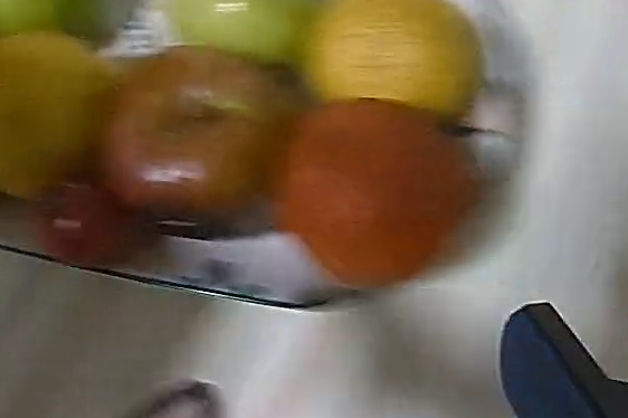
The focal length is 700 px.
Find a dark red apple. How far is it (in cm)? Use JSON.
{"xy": [200, 122], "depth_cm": 20.6}
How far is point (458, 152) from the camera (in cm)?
19.1
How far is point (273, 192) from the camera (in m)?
0.207
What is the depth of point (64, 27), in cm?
27.4
